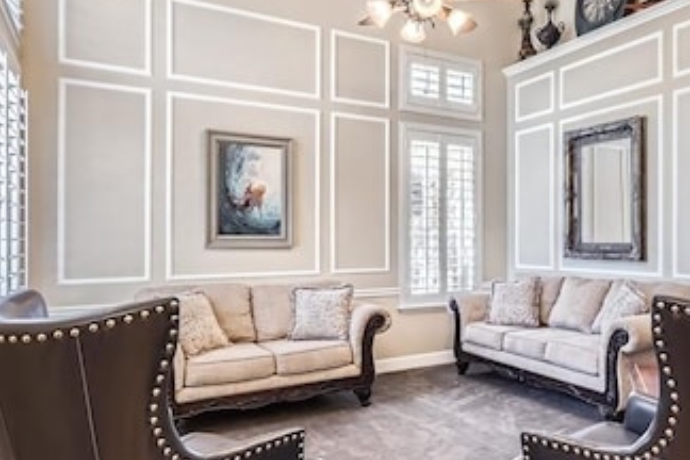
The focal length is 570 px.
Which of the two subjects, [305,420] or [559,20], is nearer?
[305,420]

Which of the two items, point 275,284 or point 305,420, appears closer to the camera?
point 305,420

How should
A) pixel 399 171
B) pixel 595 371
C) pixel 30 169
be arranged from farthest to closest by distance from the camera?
pixel 399 171, pixel 30 169, pixel 595 371

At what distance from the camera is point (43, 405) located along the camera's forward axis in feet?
5.73

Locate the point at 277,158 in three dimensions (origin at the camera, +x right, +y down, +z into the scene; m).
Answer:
(-0.53, -0.64, 5.40)

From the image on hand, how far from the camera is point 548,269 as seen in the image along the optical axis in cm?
561

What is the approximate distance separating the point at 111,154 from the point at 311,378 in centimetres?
234

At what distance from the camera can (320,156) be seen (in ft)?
18.2

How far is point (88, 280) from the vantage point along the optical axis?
490 cm

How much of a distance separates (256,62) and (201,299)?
2.12 meters

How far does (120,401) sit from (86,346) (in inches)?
7.4

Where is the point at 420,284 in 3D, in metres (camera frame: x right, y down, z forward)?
(0.82, 0.56, 5.85)

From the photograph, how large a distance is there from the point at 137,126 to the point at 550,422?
3956mm

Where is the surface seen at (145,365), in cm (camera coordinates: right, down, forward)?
(-53, 38, 177)

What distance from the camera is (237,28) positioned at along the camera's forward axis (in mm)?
5318

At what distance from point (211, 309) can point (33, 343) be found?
10.6 feet

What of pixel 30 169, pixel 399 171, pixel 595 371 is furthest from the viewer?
pixel 399 171

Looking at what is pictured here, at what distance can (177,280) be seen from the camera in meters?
5.15

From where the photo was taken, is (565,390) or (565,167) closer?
(565,390)

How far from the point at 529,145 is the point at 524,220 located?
0.82 metres

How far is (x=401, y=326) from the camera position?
5751 mm

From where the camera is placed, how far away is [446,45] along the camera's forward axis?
19.6 feet

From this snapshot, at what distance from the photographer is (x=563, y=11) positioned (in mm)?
5766
